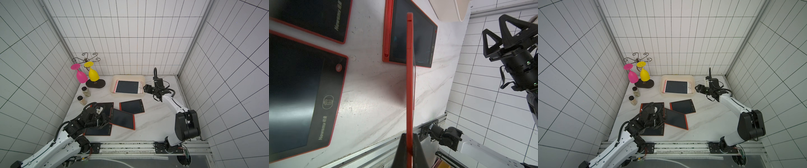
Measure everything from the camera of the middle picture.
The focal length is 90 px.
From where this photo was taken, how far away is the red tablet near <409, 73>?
7.2 centimeters
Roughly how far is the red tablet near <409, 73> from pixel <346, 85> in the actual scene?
13.9 centimeters
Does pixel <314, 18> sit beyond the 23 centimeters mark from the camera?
no
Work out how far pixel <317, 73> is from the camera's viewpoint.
12.7 centimeters
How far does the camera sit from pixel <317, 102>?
13.3 centimeters
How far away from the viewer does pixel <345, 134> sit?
17.8 centimeters
